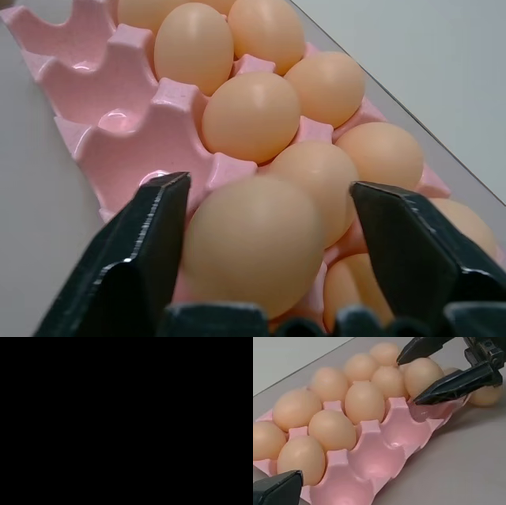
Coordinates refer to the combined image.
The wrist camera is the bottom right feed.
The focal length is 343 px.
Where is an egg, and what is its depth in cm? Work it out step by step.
Pixel: (424, 375)
Edge pixels: (405, 384), (434, 362)
Size in pixels = sqrt((434 - 405)**2 + (384 - 362)**2) = 36 px
Real size ~ 3.7 cm
Distance = focal length * real size / size in pixels = 343 * 3.7 / 36 = 35.3 cm
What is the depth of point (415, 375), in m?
0.329
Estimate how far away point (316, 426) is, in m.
0.277
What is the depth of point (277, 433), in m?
0.279
